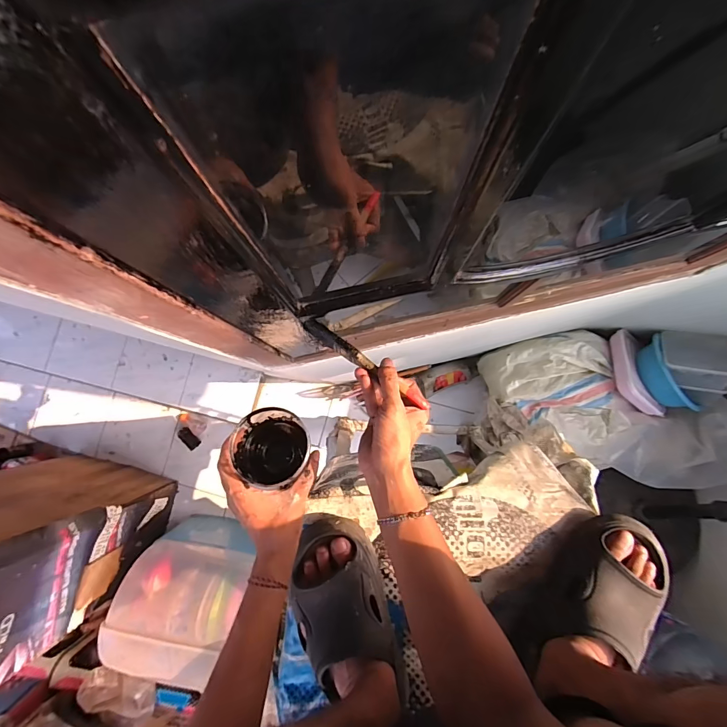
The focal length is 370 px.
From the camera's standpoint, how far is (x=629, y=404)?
111.2cm

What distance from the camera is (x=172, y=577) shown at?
3.882ft

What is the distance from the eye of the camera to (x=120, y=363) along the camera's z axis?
155.8 cm

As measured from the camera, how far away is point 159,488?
1.463 meters

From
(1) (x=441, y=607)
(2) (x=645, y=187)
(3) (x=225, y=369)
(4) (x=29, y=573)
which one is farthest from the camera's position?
(3) (x=225, y=369)

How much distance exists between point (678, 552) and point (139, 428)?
6.762 ft

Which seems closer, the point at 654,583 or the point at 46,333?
the point at 654,583

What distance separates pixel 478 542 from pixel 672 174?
1.156 metres

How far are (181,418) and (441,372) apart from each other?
3.592 ft

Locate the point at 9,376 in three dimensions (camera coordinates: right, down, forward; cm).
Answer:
(-155.2, 5.8, 161.6)

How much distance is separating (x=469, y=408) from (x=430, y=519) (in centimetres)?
120.3

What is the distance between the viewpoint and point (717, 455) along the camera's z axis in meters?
1.053

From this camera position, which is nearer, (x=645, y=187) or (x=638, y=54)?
(x=638, y=54)

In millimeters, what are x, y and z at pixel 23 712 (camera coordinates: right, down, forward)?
(-976, 1001, 1058)

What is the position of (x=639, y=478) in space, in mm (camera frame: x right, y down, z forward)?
(848, 354, 1131)

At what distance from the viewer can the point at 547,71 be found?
124.4 centimetres

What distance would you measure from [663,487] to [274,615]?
124.7cm

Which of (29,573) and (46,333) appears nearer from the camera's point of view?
(29,573)

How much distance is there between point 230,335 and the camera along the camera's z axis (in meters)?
0.379

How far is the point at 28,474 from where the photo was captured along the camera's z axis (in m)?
1.258

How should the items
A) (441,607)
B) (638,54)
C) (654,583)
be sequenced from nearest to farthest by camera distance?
(441,607)
(654,583)
(638,54)

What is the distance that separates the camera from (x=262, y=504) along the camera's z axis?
0.416 meters

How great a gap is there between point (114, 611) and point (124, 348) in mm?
960
